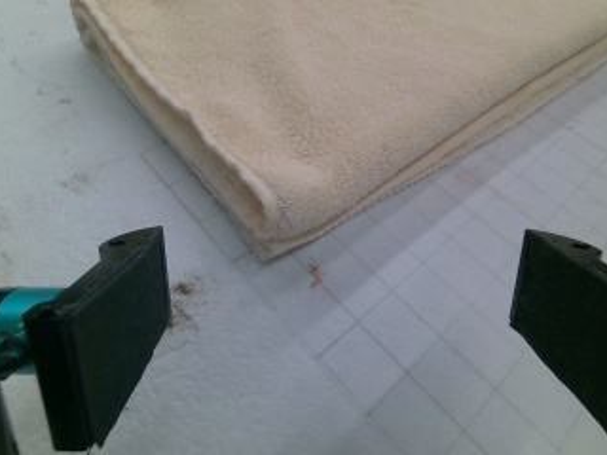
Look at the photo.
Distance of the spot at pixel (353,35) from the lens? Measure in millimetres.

roughly 217 mm

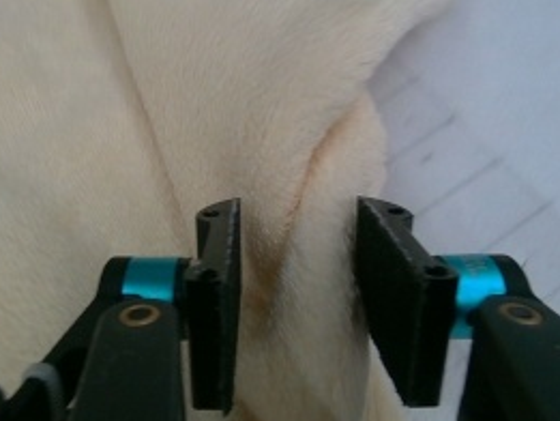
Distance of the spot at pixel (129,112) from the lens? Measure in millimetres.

roughly 165 mm

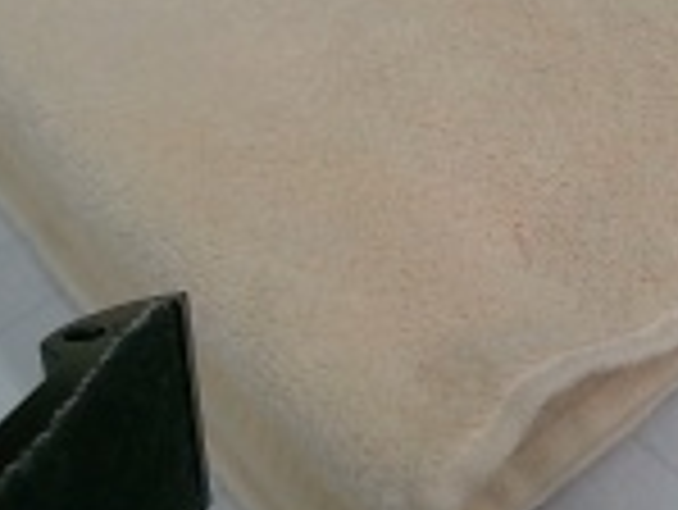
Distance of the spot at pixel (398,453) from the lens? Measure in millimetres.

roughly 129 mm

